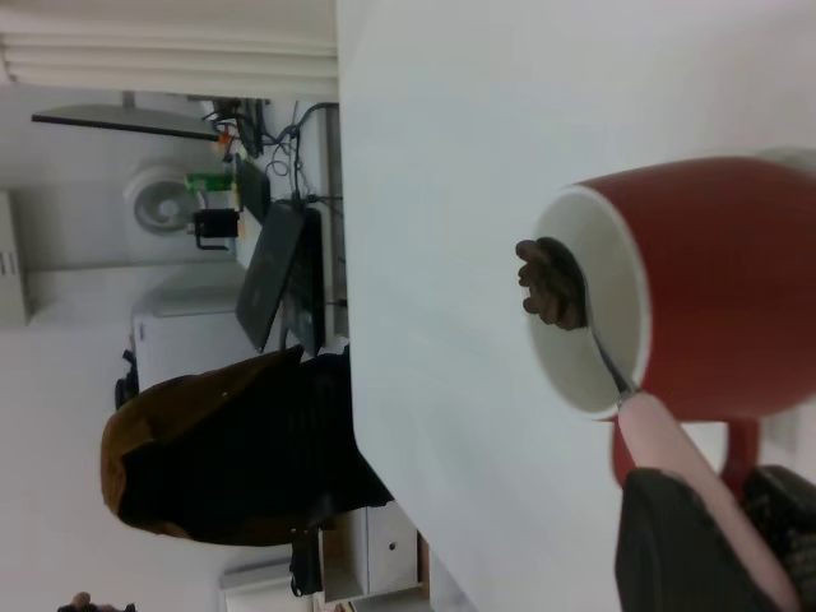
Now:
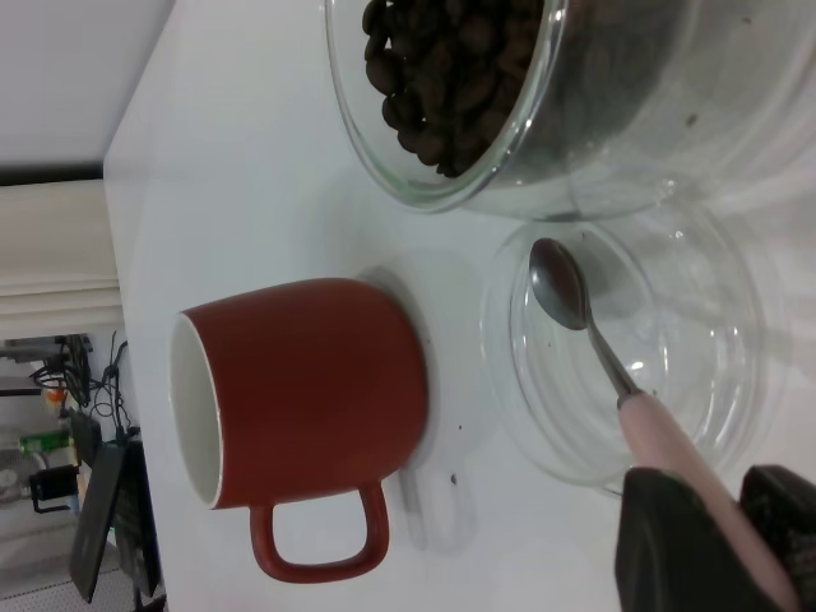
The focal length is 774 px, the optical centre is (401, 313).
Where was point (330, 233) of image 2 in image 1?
[732, 88]
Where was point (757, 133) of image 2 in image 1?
out of view
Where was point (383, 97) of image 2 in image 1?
out of view
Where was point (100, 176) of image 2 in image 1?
out of view
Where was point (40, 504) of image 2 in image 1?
[202, 240]
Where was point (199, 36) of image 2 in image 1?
out of view
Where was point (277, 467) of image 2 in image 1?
[683, 404]
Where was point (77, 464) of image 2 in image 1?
[238, 210]
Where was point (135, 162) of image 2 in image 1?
out of view
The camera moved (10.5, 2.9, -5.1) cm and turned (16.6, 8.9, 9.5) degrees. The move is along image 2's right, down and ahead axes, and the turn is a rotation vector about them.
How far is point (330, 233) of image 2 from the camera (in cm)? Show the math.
Match in image 1: (732, 88)
Lens distortion: small
With the camera's turn undone = (732, 88) rotated by (-16.6, -8.9, -9.5) degrees = (566, 286)
Parallax in x = 566 - 330 = 236 px
Pixels from centre = 566 - 401 = 165 px
Depth = (focal length * move right - pixels from centre * move ahead) / parallax = (774 * 10.5 - 165 * (-5.1)) / 236 = (8127 - (-841.5)) / 236 = 8968.5 / 236 = 38.0 cm
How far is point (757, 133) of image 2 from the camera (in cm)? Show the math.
Match in image 1: out of view, so can't triangulate
Estimated depth ≈ 17.7 cm
